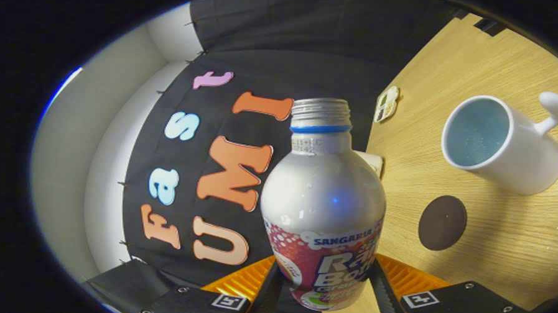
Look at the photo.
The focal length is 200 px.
In the actual world, the point at (283,253) is how far from the point at (192,251)?
0.864m
Does the photo show a round dark brown coaster?
yes
Can you see a silver metal bottle?
yes
How far does the camera sit from the point at (184,97)?
0.869m
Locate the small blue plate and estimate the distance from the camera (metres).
not in view
